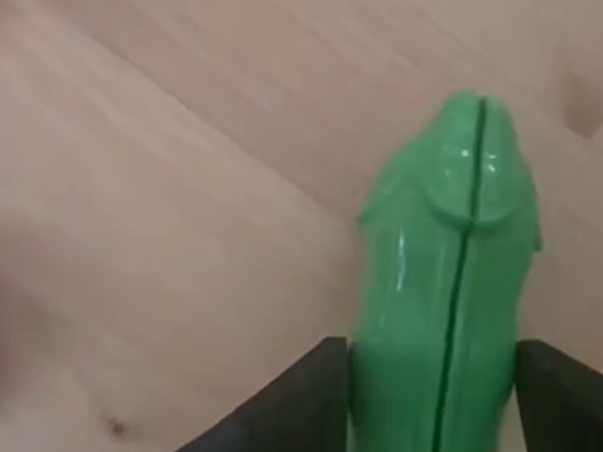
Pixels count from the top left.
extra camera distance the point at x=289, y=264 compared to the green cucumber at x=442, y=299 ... 4 cm
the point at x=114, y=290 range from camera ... 14 cm
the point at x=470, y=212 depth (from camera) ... 10 cm
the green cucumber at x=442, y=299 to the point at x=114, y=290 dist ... 8 cm
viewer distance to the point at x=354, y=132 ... 14 cm
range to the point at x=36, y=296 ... 15 cm
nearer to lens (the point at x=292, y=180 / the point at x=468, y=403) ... The point at x=468, y=403
